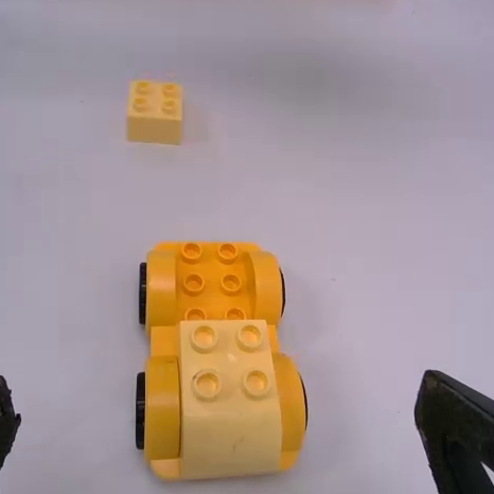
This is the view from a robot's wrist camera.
- In this photo, which way must the car travel vertically to reach the pale yellow block at (230, 410): up or down?
= down
- Compared with the pale yellow block at (230, 410), which side is the loose block at (154, 113) on in the image, left or right?
= left
- Does the loose block at (154, 113) measure wider than 0.067 m? Yes or no?
= no
- Does sliding the pale yellow block at (230, 410) across to the loose block at (154, 113) bring it closer to the camera or take it farther from the camera?
= farther
- in the photo, does the pale yellow block at (230, 410) have to go down or up to get to the loose block at (154, 113)?
= up
